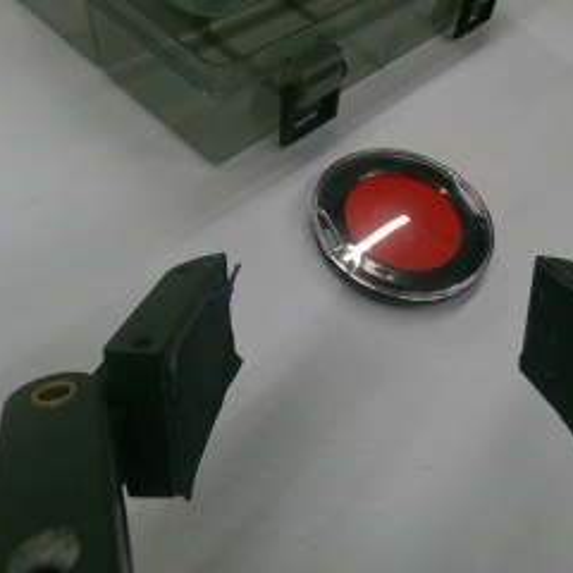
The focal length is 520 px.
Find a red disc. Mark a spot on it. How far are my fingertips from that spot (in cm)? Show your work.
Where the fingertips would meet: at (374, 316), depth ~ 11.2 cm
Red disc: at (402, 220), depth ~ 17.2 cm
Forward = object depth - fingertip depth = 17.2 - 11.2 = 6.0 cm
Right of the fingertips ~ 1.5 cm
Down from the fingertips ~ -2.8 cm
Total distance = sqrt(forward**2 + right**2 + down**2) = sqrt(6.0**2 + 1.5**2 + (-2.8)**2) = 6.8 cm
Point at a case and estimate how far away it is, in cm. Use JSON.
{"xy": [237, 65], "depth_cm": 14.9}
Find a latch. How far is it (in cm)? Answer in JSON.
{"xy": [313, 70], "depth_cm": 16.7}
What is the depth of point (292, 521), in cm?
12.6
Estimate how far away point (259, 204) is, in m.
0.17
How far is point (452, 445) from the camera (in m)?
0.14
